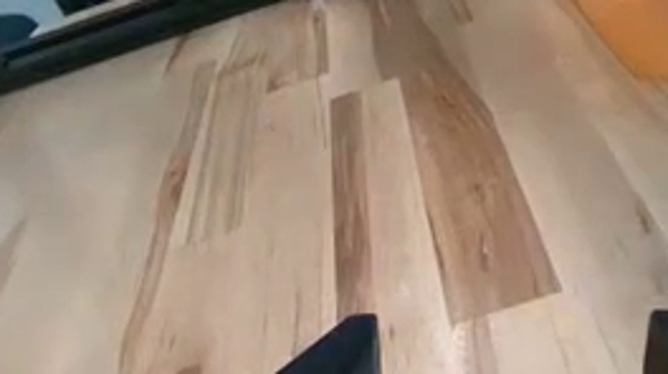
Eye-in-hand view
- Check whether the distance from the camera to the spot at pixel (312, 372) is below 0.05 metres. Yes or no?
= No
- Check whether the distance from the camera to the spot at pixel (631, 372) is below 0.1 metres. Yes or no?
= No
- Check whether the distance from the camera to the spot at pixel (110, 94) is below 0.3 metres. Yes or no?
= No
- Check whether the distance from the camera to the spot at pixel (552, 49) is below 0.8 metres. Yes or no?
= Yes
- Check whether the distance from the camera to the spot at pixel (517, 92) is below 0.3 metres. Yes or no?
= No
